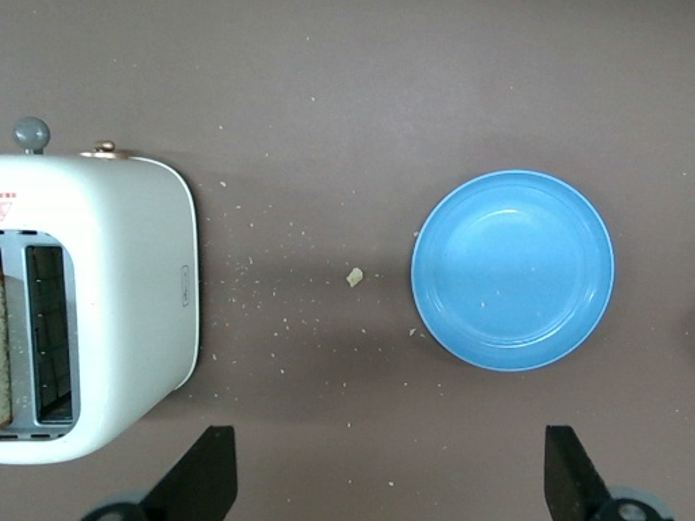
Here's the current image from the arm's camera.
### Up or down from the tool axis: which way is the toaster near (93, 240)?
up

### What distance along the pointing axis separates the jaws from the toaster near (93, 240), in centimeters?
19.6 cm

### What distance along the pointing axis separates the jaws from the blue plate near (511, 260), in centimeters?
36.2 cm

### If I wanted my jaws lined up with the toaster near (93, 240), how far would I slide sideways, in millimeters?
left: 217 mm

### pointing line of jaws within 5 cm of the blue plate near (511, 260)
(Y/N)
N

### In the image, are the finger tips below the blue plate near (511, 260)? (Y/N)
Y

